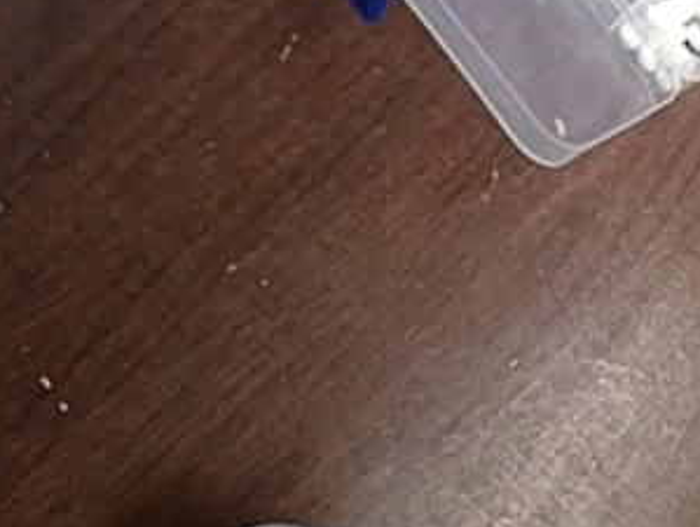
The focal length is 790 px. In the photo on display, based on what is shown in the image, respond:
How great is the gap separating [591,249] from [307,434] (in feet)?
0.263

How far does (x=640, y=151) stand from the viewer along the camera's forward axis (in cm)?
19.4

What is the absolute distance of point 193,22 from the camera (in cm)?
17.3

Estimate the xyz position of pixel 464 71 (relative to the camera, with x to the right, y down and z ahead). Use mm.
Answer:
(27, -44, 179)

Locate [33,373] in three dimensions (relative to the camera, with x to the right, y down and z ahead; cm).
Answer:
(-6.1, 2.2, 14.3)

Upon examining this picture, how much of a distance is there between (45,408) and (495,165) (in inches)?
4.43

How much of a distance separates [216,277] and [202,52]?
0.053 metres

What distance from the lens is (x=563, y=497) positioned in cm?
16.3

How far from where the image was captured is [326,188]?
0.169 metres

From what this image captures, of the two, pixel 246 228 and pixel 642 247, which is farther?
pixel 642 247

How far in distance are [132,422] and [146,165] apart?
0.054 m

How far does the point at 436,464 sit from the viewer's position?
0.158m

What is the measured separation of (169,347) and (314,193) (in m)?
0.045

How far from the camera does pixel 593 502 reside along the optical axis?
6.48 inches

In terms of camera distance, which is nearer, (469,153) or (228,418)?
(228,418)

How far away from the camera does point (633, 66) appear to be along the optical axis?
201 millimetres

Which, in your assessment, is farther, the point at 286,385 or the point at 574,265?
the point at 574,265

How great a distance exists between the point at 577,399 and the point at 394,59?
0.089m

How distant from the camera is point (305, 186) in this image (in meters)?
0.168

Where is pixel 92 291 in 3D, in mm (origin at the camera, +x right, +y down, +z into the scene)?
(-51, 6, 151)

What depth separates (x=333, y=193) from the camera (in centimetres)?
16.9
